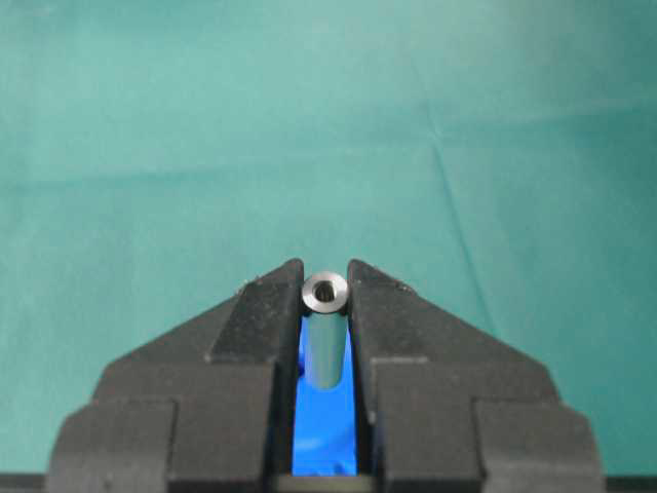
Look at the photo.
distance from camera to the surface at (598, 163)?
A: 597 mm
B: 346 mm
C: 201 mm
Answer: B: 346 mm
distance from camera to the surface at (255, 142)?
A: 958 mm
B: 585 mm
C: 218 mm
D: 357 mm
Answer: D: 357 mm
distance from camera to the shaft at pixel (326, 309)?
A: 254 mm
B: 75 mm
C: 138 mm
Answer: C: 138 mm
